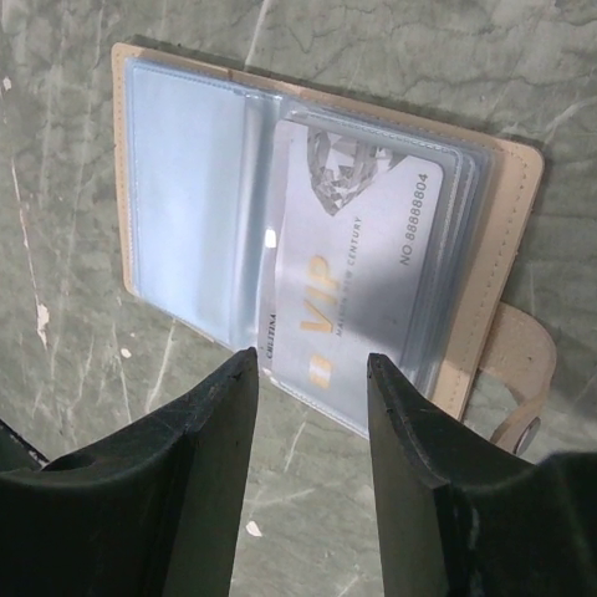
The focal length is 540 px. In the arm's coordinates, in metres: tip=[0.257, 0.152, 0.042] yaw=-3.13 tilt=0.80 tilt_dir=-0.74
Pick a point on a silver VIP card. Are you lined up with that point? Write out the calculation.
Silver VIP card: at (362, 187)
Where the gripper would land if lowered straight down: (352, 339)
Gap right in the image: about 0.005 m
Gap up in the image: about 0.046 m
Image right, in the arm's axes = (cos(yaw), sin(yaw)) = (cos(-3.13), sin(-3.13)) = (-1.000, -0.012)
Image up, in the arm's axes = (-sin(yaw), cos(yaw)) = (0.012, -1.000)
Move = gap right * image right + gap up * image up = 0.005 * (-1.000, -0.012) + 0.046 * (0.012, -1.000) = (-0.004, -0.046) m
Target = tip + move = (0.257, 0.152) + (-0.004, -0.046) = (0.253, 0.106) m
Length of the move = sqrt((-0.004)^2 + (-0.046)^2) = 0.046 m
Lined up (within 0.02 m)? 0.046 >= 0.02, so no
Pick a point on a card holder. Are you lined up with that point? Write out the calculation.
Card holder: at (307, 198)
Where the gripper would land if lowered straight down: (352, 339)
Gap right in the image: about -0.015 m
Gap up in the image: about 0.041 m
Image right, in the arm's axes = (cos(yaw), sin(yaw)) = (cos(-3.13), sin(-3.13)) = (-1.000, -0.012)
Image up, in the arm's axes = (-sin(yaw), cos(yaw)) = (0.012, -1.000)
Move = gap right * image right + gap up * image up = -0.015 * (-1.000, -0.012) + 0.041 * (0.012, -1.000) = (0.015, -0.041) m
Target = tip + move = (0.257, 0.152) + (0.015, -0.041) = (0.272, 0.111) m
Length of the move = sqrt(0.015^2 + (-0.041)^2) = 0.044 m
Lined up (within 0.02 m)? 0.044 >= 0.02, so no
